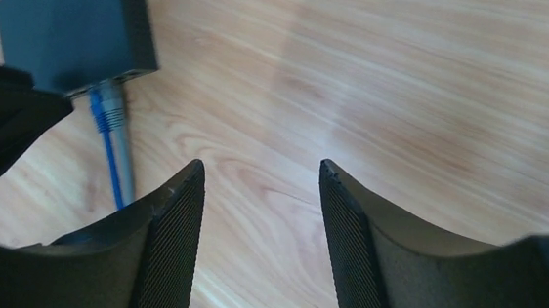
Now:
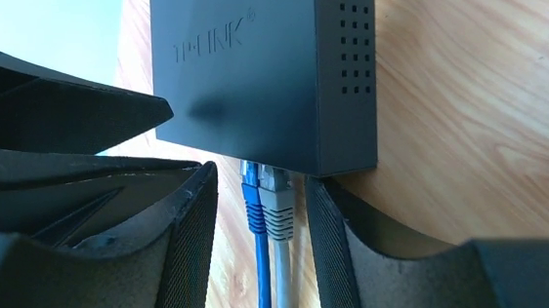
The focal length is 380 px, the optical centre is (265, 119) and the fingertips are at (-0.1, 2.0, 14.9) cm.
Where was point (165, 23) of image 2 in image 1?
[17, 26]
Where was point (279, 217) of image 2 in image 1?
[116, 112]
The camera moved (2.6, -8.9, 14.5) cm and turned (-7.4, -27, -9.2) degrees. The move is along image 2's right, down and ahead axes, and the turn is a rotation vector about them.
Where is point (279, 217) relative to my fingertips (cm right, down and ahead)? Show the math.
Same point in image 1: (116, 112)
Lens distortion: small
With the camera's turn undone = (116, 112) rotated by (7.4, 27, 9.2) degrees = (308, 55)
Parallax in y = 55 − 217 = -162 px
Pixels from centre = 55 − 119 = -64 px
Depth = (focal length × move down − pixels from centre × move ahead) / parallax = (380 × (-8.9) − (-64) × 14.5) / (-162) = (-3382 − (-928)) / (-162) = -2454 / (-162) = 15.1 cm
Right of the camera = (x − centre x) × depth / focal length = (279 − 265) × 15.1 / 380 = 0.6 cm
Down from the camera = (y − centre y) × depth / focal length = (217 − 119) × 15.1 / 380 = 3.9 cm
From the fingertips = (right, down, depth) − fingertips = (0.6, 3.9, 15.1) − (-0.1, 2.0, 14.9) = (0.7, 1.9, 0.2) cm
Between the fingers? maybe
